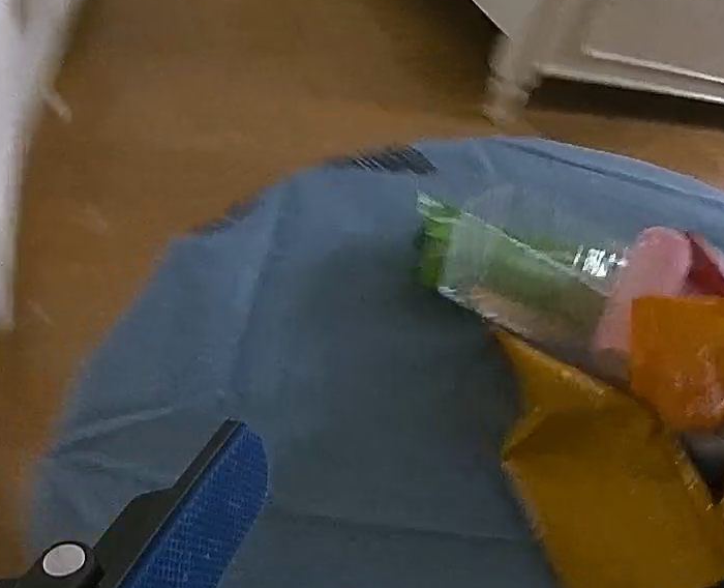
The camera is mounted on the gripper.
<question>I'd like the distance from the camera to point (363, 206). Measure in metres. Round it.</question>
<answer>0.31 m</answer>
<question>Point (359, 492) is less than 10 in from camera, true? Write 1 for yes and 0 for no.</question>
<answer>1</answer>
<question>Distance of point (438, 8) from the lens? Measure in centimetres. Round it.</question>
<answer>211 cm</answer>
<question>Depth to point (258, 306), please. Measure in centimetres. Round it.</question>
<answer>25 cm</answer>
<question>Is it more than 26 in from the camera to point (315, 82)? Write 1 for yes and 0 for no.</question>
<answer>1</answer>
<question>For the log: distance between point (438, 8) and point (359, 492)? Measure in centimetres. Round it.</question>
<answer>221 cm</answer>
